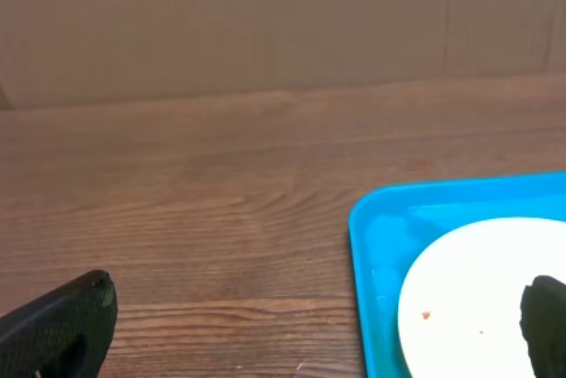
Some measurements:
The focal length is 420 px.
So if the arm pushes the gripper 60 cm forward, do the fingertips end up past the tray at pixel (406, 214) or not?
Yes
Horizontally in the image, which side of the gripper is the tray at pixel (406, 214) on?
Right
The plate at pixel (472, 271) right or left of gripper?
Right
